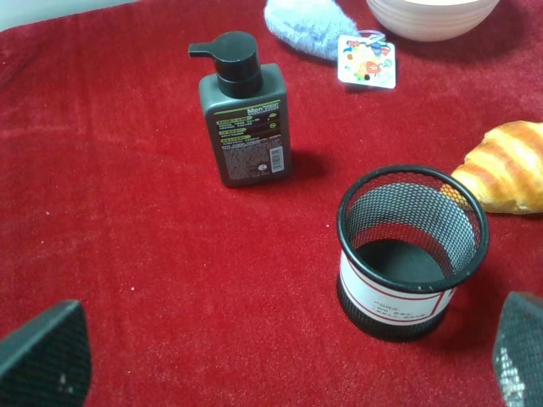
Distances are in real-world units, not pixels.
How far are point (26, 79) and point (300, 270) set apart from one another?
1.215 ft

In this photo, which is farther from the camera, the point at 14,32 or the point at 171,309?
the point at 14,32

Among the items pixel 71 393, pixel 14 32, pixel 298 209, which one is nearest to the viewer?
pixel 71 393

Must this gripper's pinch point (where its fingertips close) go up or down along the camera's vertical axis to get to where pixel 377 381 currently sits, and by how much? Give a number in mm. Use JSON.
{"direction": "down", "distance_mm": 91}

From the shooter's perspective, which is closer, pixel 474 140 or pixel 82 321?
pixel 82 321

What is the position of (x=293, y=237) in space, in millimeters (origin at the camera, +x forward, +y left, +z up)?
(431, -15, -27)

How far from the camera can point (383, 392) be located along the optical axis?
352 mm

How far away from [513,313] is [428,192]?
23.4cm

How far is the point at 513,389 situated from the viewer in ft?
0.38

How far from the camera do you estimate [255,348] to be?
374mm

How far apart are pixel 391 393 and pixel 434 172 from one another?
0.15 metres

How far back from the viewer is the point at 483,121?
19.46 inches

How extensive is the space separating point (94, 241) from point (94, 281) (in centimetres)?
4.0

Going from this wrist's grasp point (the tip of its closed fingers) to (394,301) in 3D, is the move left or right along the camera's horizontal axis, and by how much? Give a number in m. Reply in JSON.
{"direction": "right", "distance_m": 0.069}

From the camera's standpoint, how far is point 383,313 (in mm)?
338

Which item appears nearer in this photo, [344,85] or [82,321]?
[82,321]

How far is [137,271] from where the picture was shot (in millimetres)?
415

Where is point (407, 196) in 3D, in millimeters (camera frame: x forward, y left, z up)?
(347, -89, 6)

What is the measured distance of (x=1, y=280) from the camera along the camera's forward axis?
0.41 meters

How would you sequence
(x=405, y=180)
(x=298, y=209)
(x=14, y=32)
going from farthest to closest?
(x=14, y=32)
(x=298, y=209)
(x=405, y=180)

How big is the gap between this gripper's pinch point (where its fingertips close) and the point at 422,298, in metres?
0.20

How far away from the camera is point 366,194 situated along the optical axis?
0.33 m

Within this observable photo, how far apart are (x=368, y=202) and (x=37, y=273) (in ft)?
0.88

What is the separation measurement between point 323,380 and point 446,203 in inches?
5.77

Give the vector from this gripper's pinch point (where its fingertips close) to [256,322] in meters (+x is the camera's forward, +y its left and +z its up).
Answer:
(0.262, 0.018, -0.058)

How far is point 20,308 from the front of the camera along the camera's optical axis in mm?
398

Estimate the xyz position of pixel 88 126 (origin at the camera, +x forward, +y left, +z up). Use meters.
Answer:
(0.513, 0.186, 0.078)
